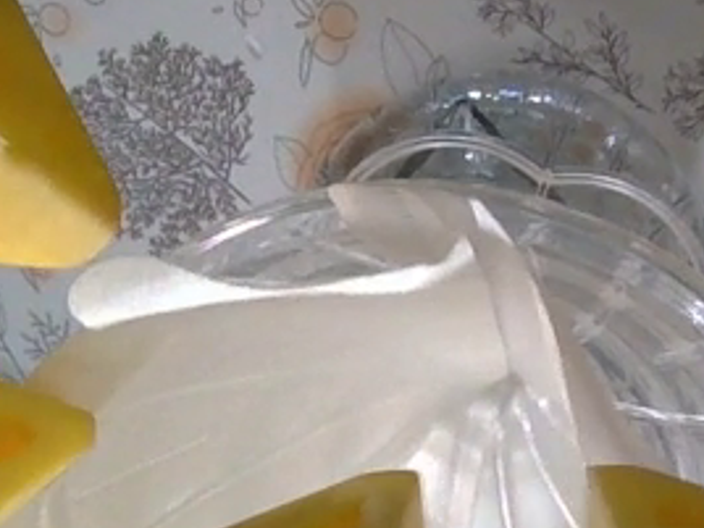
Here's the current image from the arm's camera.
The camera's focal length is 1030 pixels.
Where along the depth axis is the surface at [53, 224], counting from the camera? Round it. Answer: 14 centimetres.
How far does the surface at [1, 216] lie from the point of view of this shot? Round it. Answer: 13 centimetres.
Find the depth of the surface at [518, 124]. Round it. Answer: 28 centimetres.
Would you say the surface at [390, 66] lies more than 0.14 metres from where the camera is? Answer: Yes.
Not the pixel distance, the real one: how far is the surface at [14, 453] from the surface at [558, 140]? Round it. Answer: 20 centimetres.
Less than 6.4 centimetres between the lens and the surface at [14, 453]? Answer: No.
